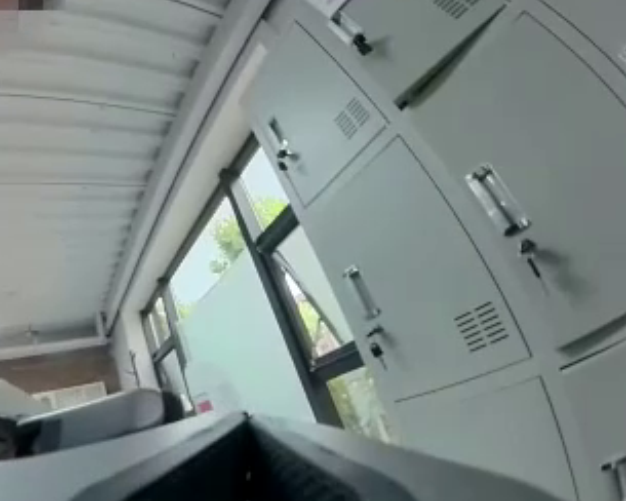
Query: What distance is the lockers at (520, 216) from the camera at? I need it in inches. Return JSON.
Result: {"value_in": 16.3}
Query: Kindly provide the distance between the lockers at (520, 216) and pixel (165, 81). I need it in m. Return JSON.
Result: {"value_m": 2.023}
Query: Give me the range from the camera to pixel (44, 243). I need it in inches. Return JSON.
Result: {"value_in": 85.8}
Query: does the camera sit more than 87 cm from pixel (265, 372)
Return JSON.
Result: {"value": true}
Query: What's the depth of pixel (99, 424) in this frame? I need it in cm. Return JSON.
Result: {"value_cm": 10.8}
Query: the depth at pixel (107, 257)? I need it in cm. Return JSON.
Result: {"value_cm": 287.1}
